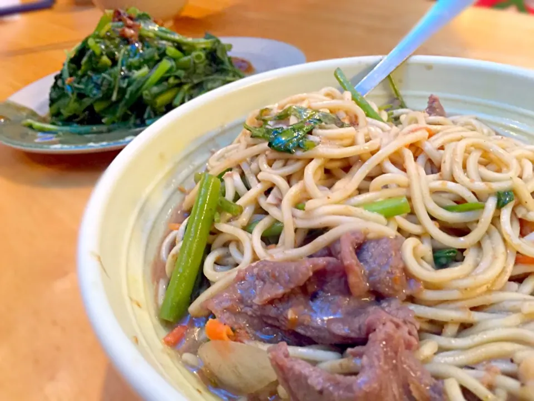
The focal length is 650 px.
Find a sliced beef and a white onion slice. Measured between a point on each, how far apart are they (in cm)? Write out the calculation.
Sliced beef: at (305, 306), depth: about 21.9 cm
White onion slice: at (237, 365), depth: about 21.0 cm
Gap across the image: about 2.8 cm
Depth gap = 21.9 - 21.0 = 0.9 cm
Total distance = sqrt(gap across the image^2 + depth gap^2) = sqrt(2.8^2 + 0.9^2) = 2.9 cm
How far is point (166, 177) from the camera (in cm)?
27.0
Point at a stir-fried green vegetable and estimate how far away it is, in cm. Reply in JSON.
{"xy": [133, 73], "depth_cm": 39.0}
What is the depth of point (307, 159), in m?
0.26
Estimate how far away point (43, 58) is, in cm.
50.1
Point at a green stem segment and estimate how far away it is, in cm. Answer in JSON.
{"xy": [192, 250], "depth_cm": 24.0}
